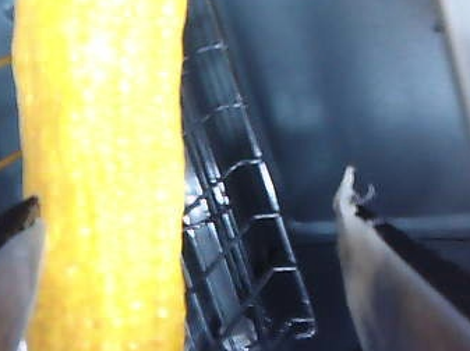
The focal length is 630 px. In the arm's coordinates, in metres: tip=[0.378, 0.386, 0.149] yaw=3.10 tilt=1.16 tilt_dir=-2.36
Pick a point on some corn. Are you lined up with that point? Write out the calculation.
Corn: at (102, 165)
Going straight down, the gripper lands at: (194, 214)
Offset right in the picture: about -0.007 m
Offset up in the picture: about 0.013 m
Picture right, in the arm's axes = (cos(yaw), sin(yaw)) = (cos(3.10), sin(3.10)) = (-0.999, 0.042)
Picture up, in the arm's axes = (-sin(yaw), cos(yaw)) = (-0.042, -0.999)
Move = offset right * picture right + offset up * picture up = -0.007 * (-0.999, 0.042) + 0.013 * (-0.042, -0.999) = (0.006, -0.013) m
Goal = tip + move = (0.378, 0.386) + (0.006, -0.013) = (0.384, 0.373) m
Length of the move = sqrt(0.006^2 + (-0.013)^2) = 0.014 m
Lined up (within 0.02 m)? 0.014 < 0.02, so yes
